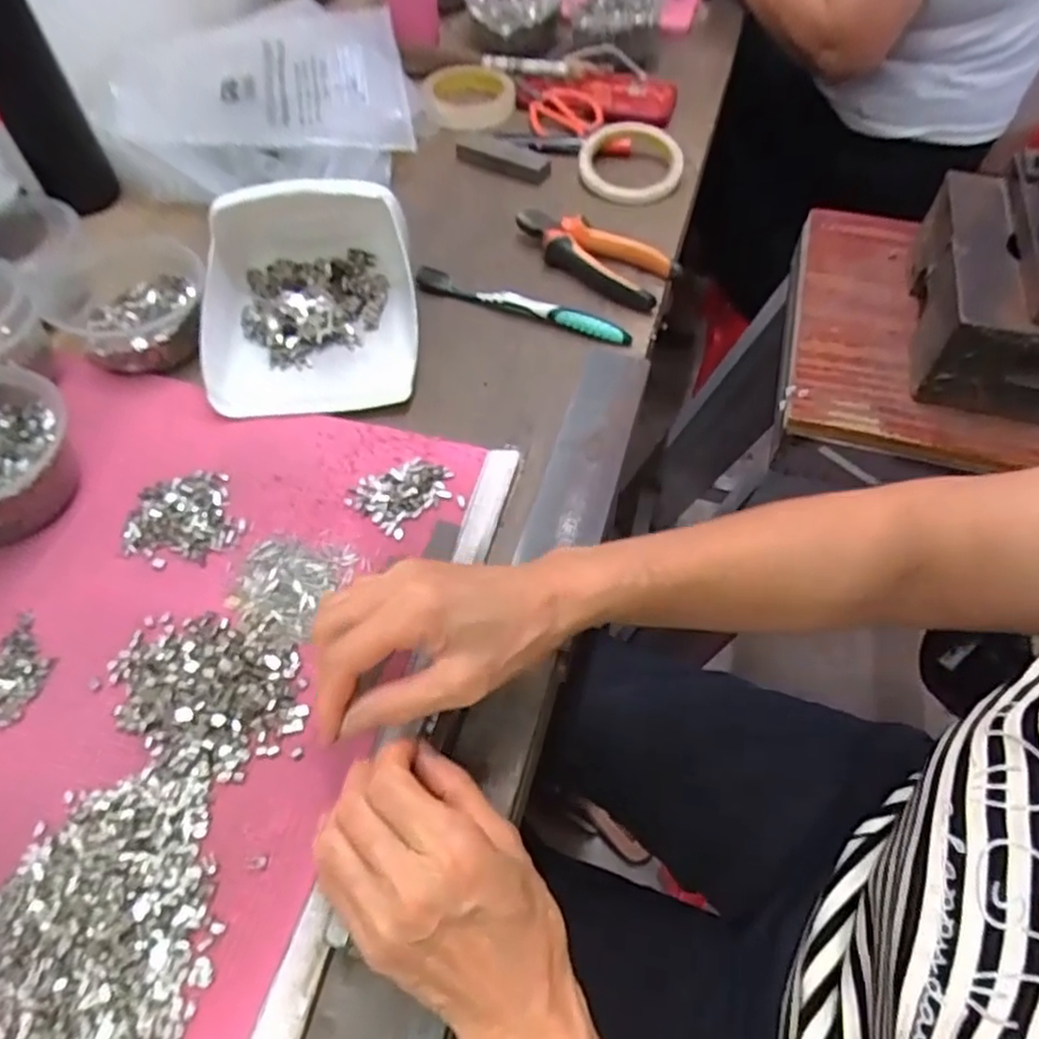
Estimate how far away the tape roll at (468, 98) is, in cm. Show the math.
Opposite edges: (422, 97), (515, 97)
Real size parallel to the image plane ≈ 10.3 cm
Size in the image = 515 − 422 = 93 px
Focal length ≈ 710 px
Depth = focal length × real size / size in the image = 710 × 10.3 / 93 = 78.6 cm
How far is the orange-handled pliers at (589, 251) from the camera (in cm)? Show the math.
Opposite edges: (527, 209), (669, 279)
Real size parallel to the image plane ≈ 13.5 cm
Size in the image = √((669 − 527)² + (279 − 209)²) = 158 px
Depth = focal length × real size / size in the image = 710 × 13.5 / 158 = 60.7 cm
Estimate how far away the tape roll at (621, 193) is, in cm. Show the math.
Opposite edges: (578, 163), (684, 163)
Real size parallel to the image plane ≈ 10.5 cm
Size in the image = 684 − 578 = 106 px
Depth = focal length × real size / size in the image = 710 × 10.5 / 106 = 70.3 cm
